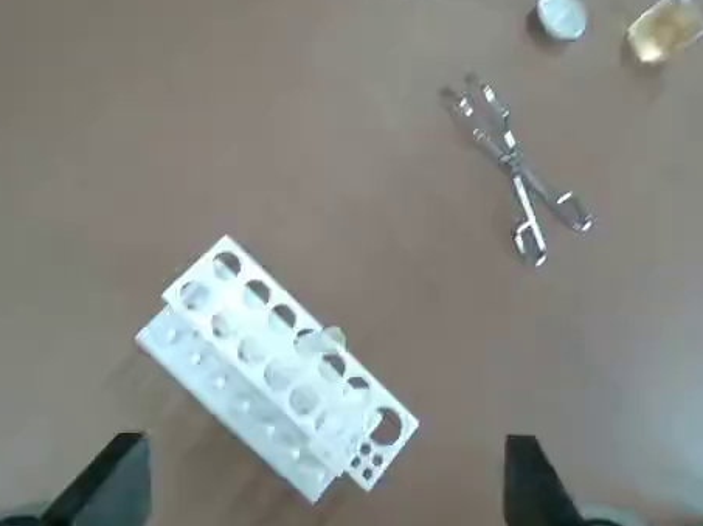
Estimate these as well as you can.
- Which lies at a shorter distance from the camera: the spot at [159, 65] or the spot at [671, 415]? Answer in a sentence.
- Of the spot at [671, 415] and the spot at [159, 65], the one nearer the lens is the spot at [159, 65].
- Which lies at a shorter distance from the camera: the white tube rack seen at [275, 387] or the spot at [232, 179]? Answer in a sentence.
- The nearer to the camera, of the white tube rack seen at [275, 387] and the spot at [232, 179], is the white tube rack seen at [275, 387].
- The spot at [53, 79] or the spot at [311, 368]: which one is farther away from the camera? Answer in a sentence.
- Between the spot at [53, 79] and the spot at [311, 368], the one lying at greater depth is the spot at [53, 79].
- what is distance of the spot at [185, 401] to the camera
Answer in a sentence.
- In this image, the depth of the spot at [185, 401] is roughly 0.536 meters.
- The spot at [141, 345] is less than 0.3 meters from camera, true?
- No.
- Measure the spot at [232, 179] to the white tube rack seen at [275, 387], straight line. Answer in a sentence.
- The distance separating the spot at [232, 179] and the white tube rack seen at [275, 387] is roughly 0.225 meters.
